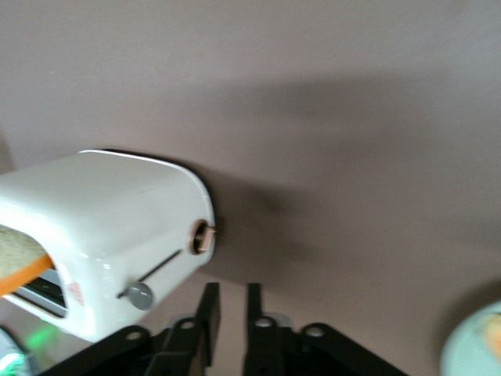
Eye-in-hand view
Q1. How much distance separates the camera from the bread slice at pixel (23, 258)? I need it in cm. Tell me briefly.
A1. Approximately 24.8 cm.

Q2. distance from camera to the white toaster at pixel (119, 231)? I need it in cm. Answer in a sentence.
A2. It's about 24.2 cm away.

